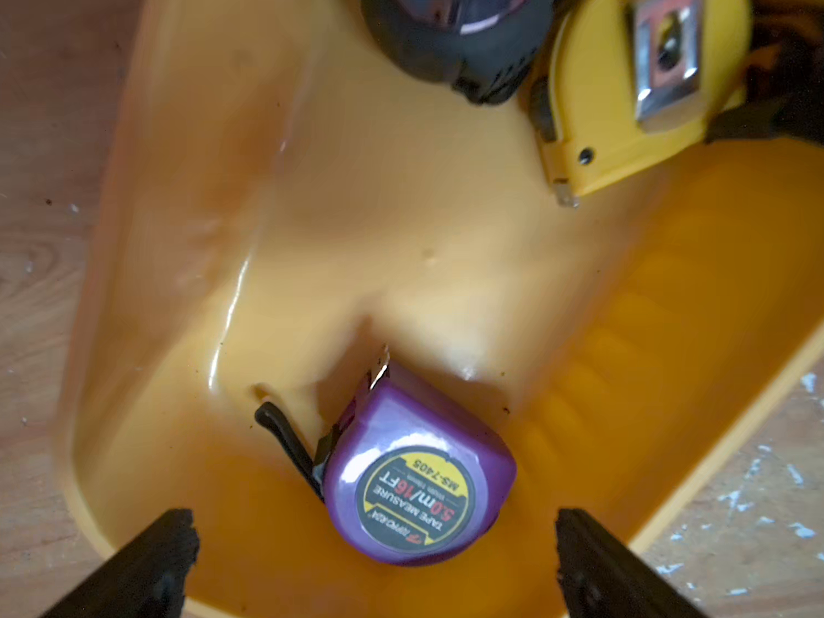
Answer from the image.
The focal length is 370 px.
**Question:** How far forward, along the gripper's axis, is the yellow tape measure at (x=636, y=93) from the tips of the jaws? In cm, please. Number only.
**Answer:** 6.6

**Question:** What is the vertical displacement of the black tape measure at (x=459, y=31) from the gripper axis in the tool frame? In cm, please. Number only. Use signs: + is up.
**Answer:** 10.7

**Question:** Before grasping the yellow tape measure at (x=636, y=93), what lateral and vertical alignment move is needed? In cm, please. Number only. Positive means right and up.
**Answer:** 8.2, 9.5

**Question:** Is the black tape measure at (x=459, y=31) located at the right of the gripper, in this picture? Answer yes or no.
**Answer:** yes

**Question:** lateral offset of the purple tape measure at (x=412, y=488) from the end effector's fingertips. In cm, please. Number only. Use signs: + is right.
**Answer:** 1.8

**Question:** Compute the distance along the gripper's forward axis from the finger tips to the purple tape measure at (x=412, y=488). In cm, please. Number only.
**Answer:** 3.8

